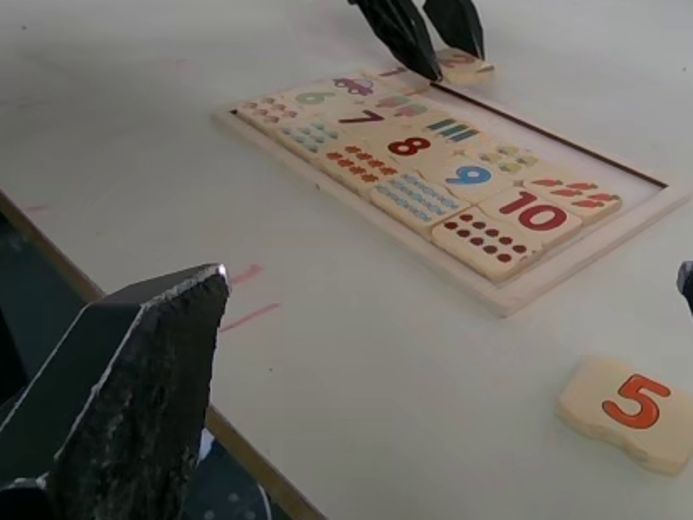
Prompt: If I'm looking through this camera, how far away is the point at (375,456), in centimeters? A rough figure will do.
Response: 18 centimeters.

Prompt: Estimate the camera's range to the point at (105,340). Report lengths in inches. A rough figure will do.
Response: 3 inches from the camera.

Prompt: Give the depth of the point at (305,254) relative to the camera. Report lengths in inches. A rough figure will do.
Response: It's 10 inches away.

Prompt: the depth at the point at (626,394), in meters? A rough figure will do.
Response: 0.19 meters, roughly.

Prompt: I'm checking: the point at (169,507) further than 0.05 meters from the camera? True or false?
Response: true

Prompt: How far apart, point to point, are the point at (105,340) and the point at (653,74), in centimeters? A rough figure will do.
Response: Roughly 41 centimeters in a straight line.

